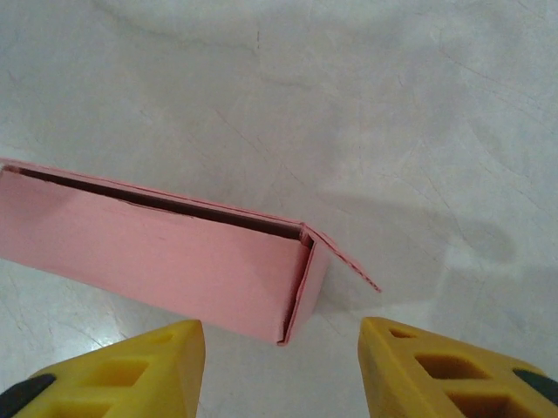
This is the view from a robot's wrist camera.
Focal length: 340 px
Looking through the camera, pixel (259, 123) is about 26.4cm away.
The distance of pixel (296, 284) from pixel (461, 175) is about 16.5cm.
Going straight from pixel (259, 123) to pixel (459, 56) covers 15.6cm.
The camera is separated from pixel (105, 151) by 28.1cm.
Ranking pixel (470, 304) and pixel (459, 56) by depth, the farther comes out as pixel (459, 56).
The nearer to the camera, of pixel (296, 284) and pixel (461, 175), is pixel (296, 284).
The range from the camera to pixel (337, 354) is 21.2cm.
